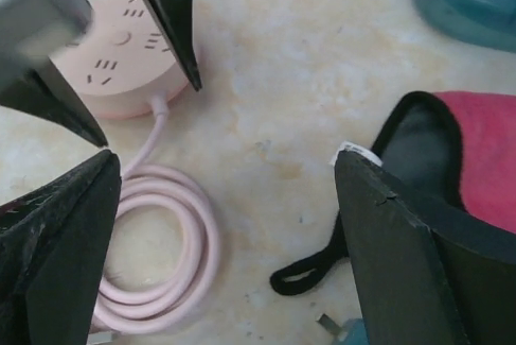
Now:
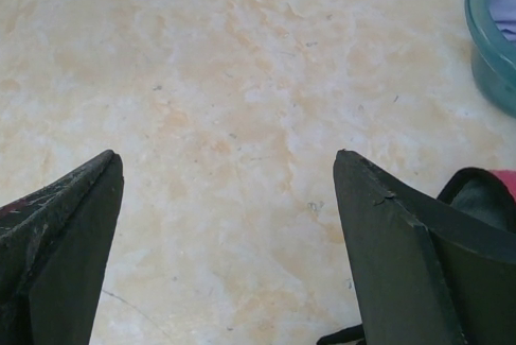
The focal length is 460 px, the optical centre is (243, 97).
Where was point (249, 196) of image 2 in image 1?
[195, 142]
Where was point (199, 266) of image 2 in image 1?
[149, 217]
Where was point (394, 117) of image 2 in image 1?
[338, 48]
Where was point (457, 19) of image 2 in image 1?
out of view
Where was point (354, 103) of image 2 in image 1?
[297, 38]
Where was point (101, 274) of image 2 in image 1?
on the gripper
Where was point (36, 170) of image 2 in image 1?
out of view
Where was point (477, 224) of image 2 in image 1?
on the gripper
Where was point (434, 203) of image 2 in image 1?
on the gripper
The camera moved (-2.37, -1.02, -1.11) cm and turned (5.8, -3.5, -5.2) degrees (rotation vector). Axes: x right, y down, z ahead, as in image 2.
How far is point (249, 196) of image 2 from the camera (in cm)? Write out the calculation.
Match in image 1: (195, 142)
Lens distortion: small
With the camera's turn undone = (195, 142) rotated by (-5.8, 3.5, 5.2) degrees = (217, 186)
Parallax in x = 217 - 249 = -32 px
Pixels from centre = 217 - 243 = -26 px
Depth = (focal length * move right - pixels from centre * move ahead) / parallax = (460 * (-2.37) - (-26) * (-1.11)) / (-32) = (-1090.2 - 28.86) / (-32) = -1119.06 / (-32) = 35.0 cm
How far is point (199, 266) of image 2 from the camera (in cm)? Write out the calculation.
Match in image 1: (149, 217)
Lens distortion: small
With the camera's turn undone = (149, 217) rotated by (-5.8, 3.5, 5.2) degrees = (163, 258)
Parallax in x = 163 - 199 = -36 px
Pixels from centre = 163 - 243 = -80 px
Depth = (focal length * move right - pixels from centre * move ahead) / parallax = (460 * (-2.37) - (-80) * (-1.11)) / (-36) = (-1090.2 - 88.8) / (-36) = -1179 / (-36) = 32.8 cm
